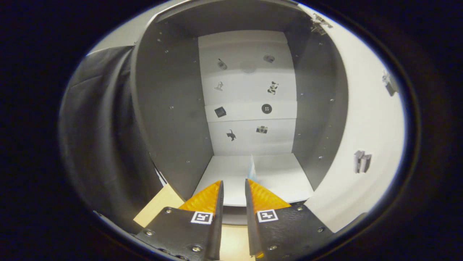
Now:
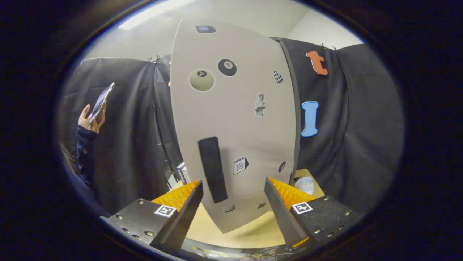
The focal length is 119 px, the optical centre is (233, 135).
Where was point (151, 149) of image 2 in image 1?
[136, 143]
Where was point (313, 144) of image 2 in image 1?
hidden
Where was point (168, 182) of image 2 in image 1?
[159, 179]
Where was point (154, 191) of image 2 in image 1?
[145, 190]
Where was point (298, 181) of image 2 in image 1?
hidden
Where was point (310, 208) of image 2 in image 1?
on the gripper
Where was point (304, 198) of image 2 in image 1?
on the gripper
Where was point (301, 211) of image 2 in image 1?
on the gripper
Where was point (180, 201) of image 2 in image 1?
on the gripper
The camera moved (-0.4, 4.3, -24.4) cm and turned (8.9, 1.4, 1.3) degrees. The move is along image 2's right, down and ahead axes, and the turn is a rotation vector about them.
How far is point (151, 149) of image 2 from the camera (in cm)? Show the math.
Match in image 1: (136, 143)
Lens distortion: too large to triangulate
Depth ≈ 86.4 cm
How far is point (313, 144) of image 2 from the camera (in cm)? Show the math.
Match in image 1: hidden, so can't triangulate
Depth ≈ 83.3 cm
